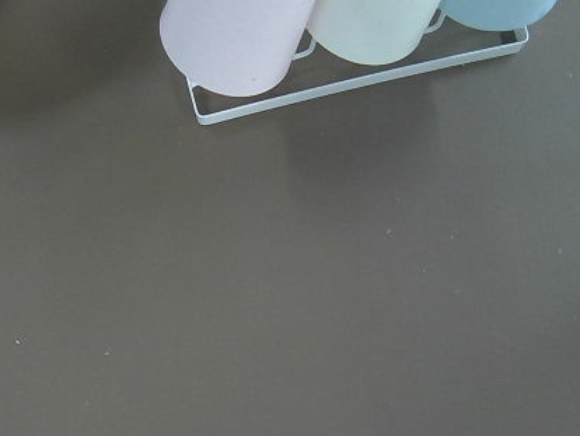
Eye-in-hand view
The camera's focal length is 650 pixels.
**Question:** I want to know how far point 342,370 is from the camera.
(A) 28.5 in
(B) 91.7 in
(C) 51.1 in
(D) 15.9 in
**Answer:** D

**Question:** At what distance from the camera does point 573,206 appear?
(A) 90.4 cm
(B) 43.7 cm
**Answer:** B

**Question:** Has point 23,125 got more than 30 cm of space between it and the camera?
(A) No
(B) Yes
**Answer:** B

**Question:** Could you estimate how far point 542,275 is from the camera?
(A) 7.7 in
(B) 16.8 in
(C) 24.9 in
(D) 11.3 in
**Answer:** B

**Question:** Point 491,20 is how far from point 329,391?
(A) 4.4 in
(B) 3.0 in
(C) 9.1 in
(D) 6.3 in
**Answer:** C

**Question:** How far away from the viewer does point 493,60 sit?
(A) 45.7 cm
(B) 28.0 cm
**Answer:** A

